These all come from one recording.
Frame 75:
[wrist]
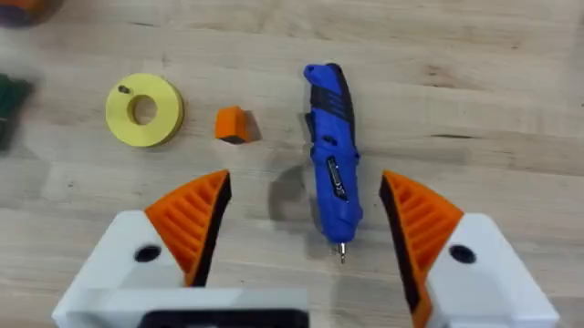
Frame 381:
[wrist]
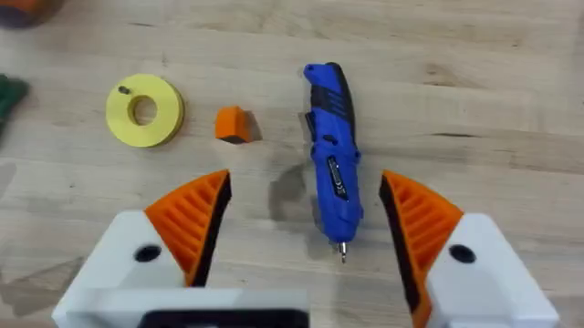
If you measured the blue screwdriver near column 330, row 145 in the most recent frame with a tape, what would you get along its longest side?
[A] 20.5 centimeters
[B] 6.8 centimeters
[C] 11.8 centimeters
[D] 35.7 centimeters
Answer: A
